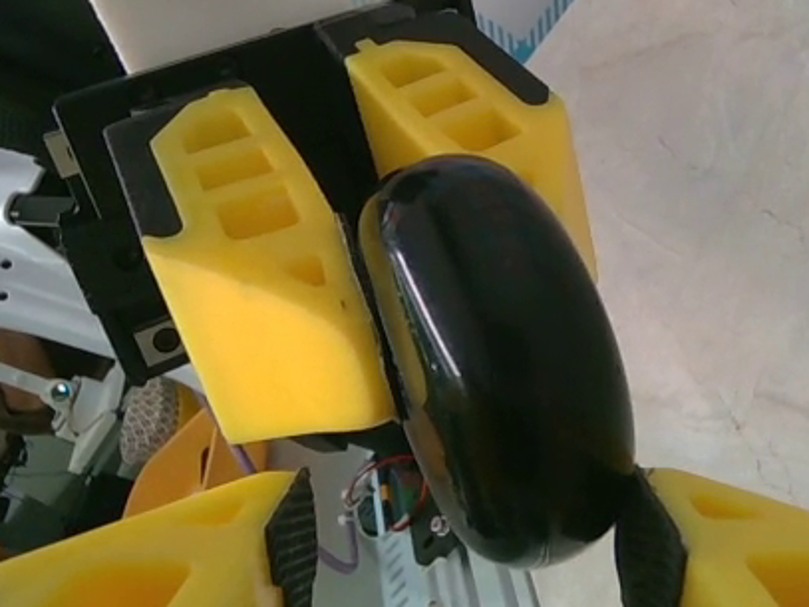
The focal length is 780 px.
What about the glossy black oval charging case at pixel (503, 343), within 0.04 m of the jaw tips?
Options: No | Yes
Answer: Yes
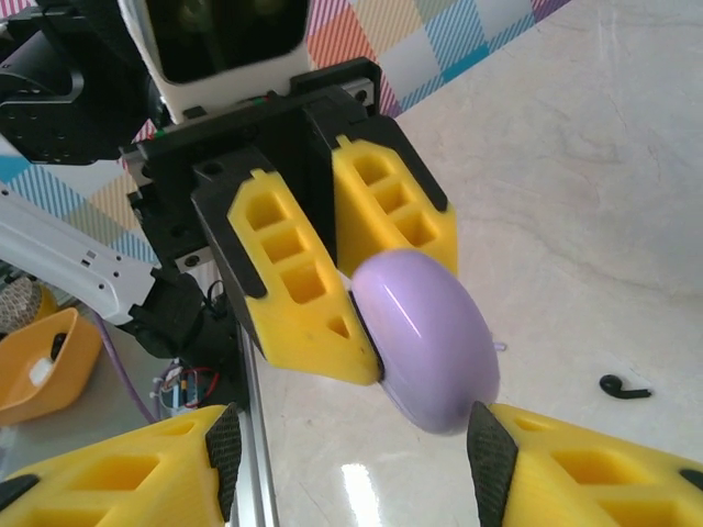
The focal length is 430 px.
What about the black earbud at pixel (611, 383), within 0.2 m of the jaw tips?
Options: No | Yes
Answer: No
